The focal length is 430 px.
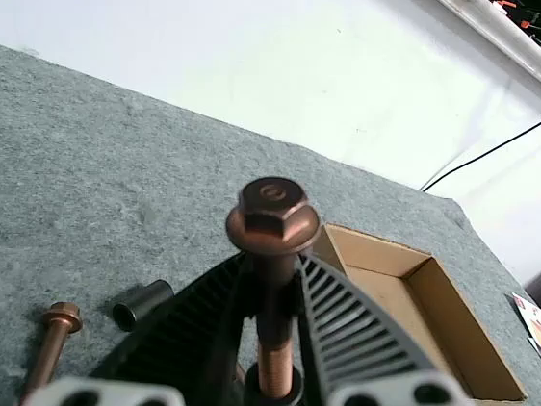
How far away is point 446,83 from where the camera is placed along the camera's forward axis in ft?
2.091

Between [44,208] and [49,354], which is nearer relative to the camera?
[49,354]

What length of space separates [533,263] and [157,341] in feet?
4.007

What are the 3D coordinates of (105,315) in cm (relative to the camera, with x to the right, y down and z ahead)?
(-9.8, 6.7, 26.1)

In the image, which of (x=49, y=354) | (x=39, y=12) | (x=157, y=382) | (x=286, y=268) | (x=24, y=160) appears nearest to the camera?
(x=157, y=382)

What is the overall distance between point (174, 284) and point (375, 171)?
18.96 inches

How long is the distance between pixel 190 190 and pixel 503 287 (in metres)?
0.551

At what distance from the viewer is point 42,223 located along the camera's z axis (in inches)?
11.29

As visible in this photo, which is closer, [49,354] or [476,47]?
[49,354]

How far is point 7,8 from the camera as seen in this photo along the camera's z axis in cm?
37.6

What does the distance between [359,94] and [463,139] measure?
9.72 inches

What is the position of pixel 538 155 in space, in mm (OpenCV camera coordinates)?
(512, -91, 827)

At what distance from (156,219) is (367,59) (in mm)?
357

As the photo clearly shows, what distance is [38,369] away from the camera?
0.695ft

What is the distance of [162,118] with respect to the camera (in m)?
0.490

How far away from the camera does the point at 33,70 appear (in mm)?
414

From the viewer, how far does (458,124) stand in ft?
2.302

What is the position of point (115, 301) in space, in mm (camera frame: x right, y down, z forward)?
(-96, 61, 272)

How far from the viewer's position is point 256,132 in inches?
22.24

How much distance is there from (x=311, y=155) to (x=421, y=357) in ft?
1.965

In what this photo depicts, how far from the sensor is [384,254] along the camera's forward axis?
17.92 inches

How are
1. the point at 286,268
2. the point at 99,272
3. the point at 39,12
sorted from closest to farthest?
the point at 286,268, the point at 99,272, the point at 39,12

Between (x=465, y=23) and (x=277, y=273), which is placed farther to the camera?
(x=465, y=23)
